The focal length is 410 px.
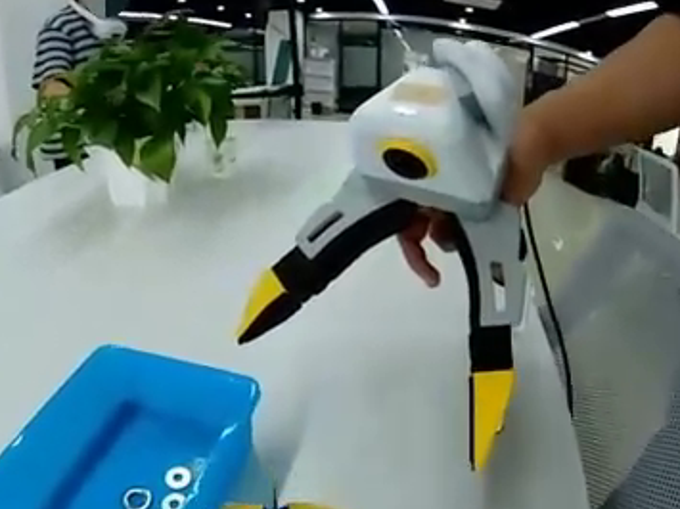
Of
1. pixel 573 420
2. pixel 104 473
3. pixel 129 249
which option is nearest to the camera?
pixel 104 473

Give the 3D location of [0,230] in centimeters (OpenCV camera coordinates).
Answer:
(-64.5, -7.9, 58.5)

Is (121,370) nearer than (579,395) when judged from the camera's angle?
Yes

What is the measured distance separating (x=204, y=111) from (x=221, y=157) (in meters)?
0.213

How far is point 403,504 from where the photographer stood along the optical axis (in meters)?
0.208

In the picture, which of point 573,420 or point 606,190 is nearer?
point 573,420

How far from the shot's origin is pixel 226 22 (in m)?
4.869

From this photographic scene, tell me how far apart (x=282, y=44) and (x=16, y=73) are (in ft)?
6.663

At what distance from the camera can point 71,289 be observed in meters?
0.400

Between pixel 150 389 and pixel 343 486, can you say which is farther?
pixel 150 389

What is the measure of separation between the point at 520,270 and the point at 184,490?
22.8 cm

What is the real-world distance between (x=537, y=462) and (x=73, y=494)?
12.41 inches

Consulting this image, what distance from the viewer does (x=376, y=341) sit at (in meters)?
0.354

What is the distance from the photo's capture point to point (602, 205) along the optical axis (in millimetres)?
4338

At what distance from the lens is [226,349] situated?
0.328 meters

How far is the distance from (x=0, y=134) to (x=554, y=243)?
4290 mm

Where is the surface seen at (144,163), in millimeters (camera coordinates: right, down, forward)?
(-289, -149, 558)

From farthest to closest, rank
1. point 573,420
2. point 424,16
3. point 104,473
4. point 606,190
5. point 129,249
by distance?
point 424,16
point 606,190
point 129,249
point 573,420
point 104,473

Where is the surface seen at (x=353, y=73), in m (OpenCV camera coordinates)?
(0.304, -2.918, 6.076)

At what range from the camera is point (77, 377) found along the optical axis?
209 mm

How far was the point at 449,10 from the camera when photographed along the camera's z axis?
16.704ft

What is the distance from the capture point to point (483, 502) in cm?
20.9

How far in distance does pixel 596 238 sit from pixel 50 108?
2.468 ft
